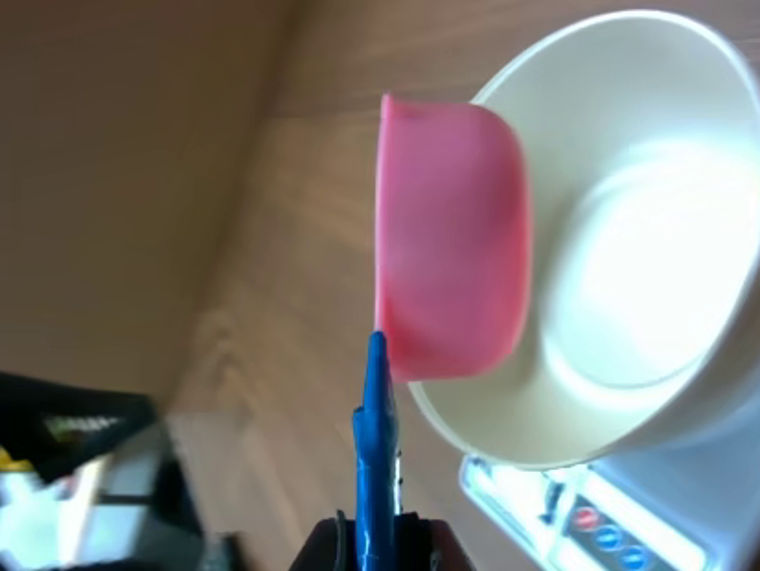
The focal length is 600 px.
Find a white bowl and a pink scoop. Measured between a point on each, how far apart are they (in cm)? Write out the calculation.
White bowl: pixel (628, 100), depth ≈ 23.4 cm
Pink scoop: pixel (453, 186), depth ≈ 12.9 cm
Difference in the image plane ≈ 10.1 cm
Depth difference = 23.4 - 12.9 = 10.5 cm
Total distance = √(difference in the image plane² + depth difference²) = √(10.1² + 10.5²) = 14.6 cm
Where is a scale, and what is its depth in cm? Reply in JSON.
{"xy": [641, 525], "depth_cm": 25.0}
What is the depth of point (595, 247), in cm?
27.8
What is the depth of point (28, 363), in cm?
89.2
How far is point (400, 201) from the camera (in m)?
0.128
